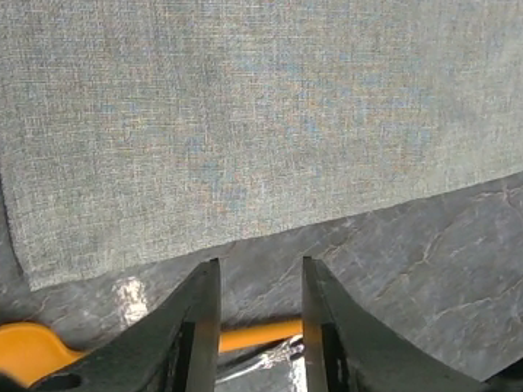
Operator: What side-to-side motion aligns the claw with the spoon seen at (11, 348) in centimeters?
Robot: left by 9
